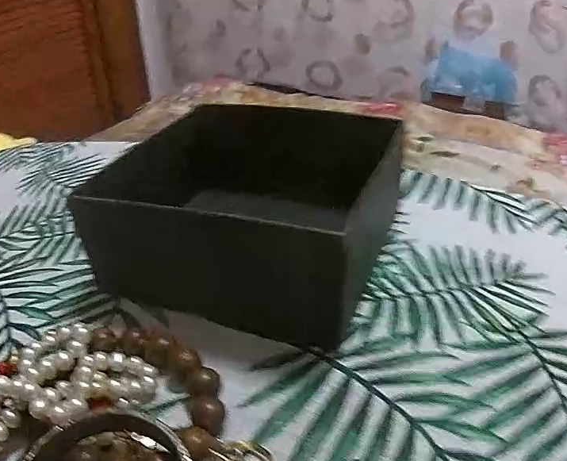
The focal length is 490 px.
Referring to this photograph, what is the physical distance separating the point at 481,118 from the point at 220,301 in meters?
1.301

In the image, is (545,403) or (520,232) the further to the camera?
(520,232)

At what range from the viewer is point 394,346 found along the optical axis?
197 mm

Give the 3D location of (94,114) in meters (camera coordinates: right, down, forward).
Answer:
(-0.535, -0.363, 1.342)

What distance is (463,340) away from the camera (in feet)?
0.651

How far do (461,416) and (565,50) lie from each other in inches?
78.98

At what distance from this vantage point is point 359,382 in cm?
18.1

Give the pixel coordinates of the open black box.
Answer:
[249,213]

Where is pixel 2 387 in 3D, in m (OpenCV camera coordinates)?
(-0.104, 0.054, 0.152)

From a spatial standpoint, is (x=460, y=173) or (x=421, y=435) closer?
(x=421, y=435)

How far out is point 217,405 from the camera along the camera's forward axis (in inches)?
6.37

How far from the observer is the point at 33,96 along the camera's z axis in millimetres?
1112

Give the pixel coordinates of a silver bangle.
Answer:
(106, 443)

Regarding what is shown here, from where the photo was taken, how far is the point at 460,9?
1763mm

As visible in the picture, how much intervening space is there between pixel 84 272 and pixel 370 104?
127.2cm

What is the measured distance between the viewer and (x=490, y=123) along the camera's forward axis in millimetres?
1283

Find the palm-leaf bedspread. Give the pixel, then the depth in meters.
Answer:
[511, 411], 0.165 meters

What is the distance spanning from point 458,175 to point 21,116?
103.2 centimetres

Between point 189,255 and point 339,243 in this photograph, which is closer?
point 339,243

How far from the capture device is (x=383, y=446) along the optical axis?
156 millimetres
